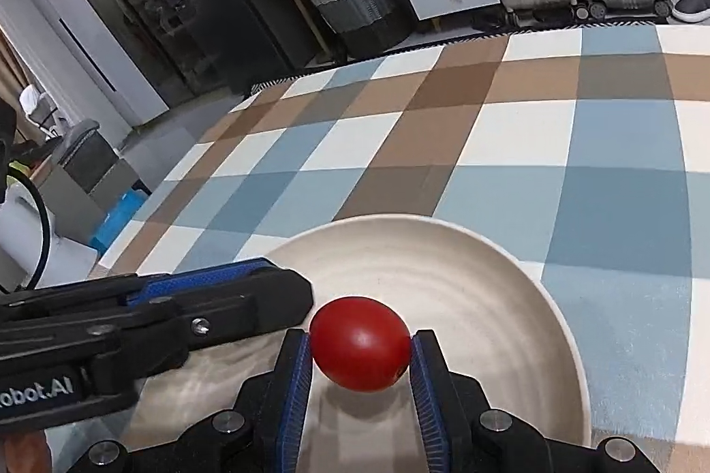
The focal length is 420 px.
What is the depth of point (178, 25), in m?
2.071
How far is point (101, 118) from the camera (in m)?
2.920
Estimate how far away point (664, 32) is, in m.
0.233
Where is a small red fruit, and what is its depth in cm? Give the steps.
Pixel: (360, 343)
Endpoints: (360, 296), (360, 392)
Span in pixels = 392 - 296 = 96 px
True span ≈ 2.9 cm
Depth = focal length · true span / span in pixels = 420 · 2.9 / 96 = 12.7 cm
